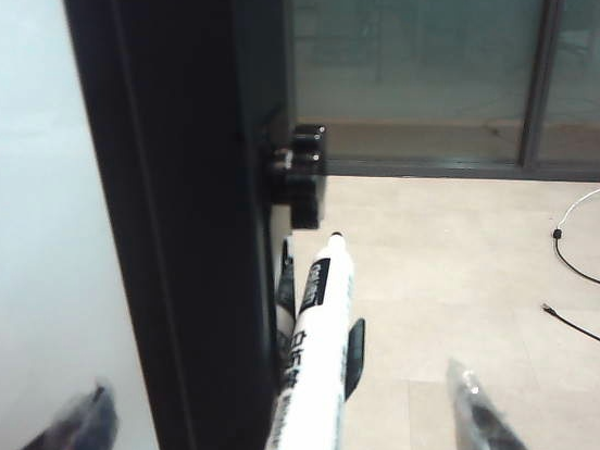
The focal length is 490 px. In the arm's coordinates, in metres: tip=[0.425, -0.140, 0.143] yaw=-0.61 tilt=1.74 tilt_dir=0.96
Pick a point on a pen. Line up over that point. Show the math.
Pen: at (312, 359)
Going straight down, the gripper lands at: (284, 429)
Offset right in the picture ~ 0.005 m
Offset up in the picture ~ 0.021 m
Picture right, in the arm's axes = (cos(yaw), sin(yaw)) = (cos(-0.61), sin(-0.61)) = (0.820, -0.573)
Picture up, in the arm's axes = (-sin(yaw), cos(yaw)) = (0.573, 0.820)
Move = offset right * picture right + offset up * picture up = 0.005 * (0.820, -0.573) + 0.021 * (0.573, 0.820) = (0.016, 0.014) m
New position = tip + move = (0.425, -0.140) + (0.016, 0.014) = (0.441, -0.126) m
Length of the move = sqrt(0.016**2 + 0.014**2) = 0.021 m
Lined up to begin with (within 0.02 m)? 0.021 >= 0.02, so no
